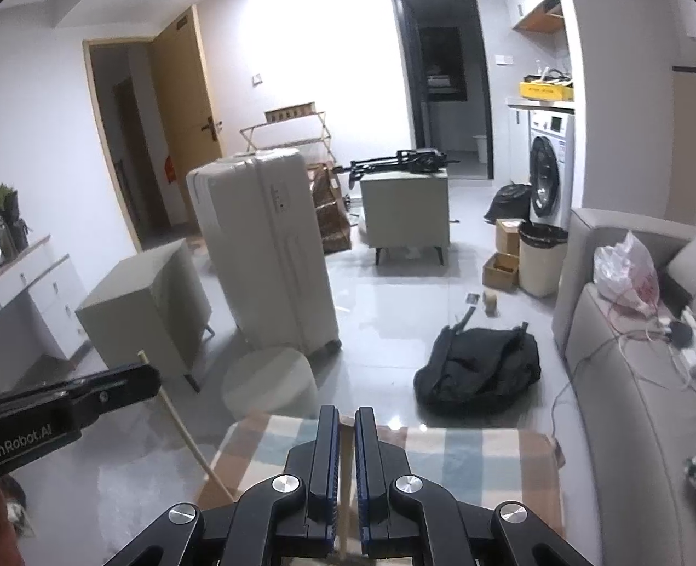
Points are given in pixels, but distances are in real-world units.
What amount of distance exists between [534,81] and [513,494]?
81.89 inches

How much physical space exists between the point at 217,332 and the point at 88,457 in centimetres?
83.6

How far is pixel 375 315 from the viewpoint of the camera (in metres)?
1.448

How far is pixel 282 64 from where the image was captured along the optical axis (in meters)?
2.345

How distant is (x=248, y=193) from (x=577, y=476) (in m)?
1.169

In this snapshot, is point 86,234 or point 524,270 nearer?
point 524,270

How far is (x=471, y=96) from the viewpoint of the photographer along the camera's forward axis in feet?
14.061

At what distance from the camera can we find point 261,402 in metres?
0.841

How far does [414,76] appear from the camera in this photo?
2.569 metres

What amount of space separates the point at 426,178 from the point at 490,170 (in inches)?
79.33

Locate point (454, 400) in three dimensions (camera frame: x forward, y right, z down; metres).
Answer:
(0.870, 0.300, 0.322)

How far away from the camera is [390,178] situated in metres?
1.573

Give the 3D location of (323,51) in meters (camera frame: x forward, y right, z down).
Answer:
(2.261, -0.190, -1.896)

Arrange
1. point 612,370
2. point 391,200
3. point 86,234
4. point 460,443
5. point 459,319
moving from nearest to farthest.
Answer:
point 460,443 < point 612,370 < point 459,319 < point 391,200 < point 86,234

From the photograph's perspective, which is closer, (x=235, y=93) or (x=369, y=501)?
(x=369, y=501)

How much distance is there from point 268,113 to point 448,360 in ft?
7.241

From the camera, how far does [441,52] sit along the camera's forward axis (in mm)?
4064

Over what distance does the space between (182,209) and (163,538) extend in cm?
366.6

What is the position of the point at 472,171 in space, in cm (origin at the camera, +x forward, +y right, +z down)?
(342.7, 135.9, -126.5)

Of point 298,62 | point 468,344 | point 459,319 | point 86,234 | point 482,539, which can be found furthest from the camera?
point 298,62

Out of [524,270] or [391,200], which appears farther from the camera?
[391,200]

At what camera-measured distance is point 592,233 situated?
77.6cm

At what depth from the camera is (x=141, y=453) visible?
0.896 meters
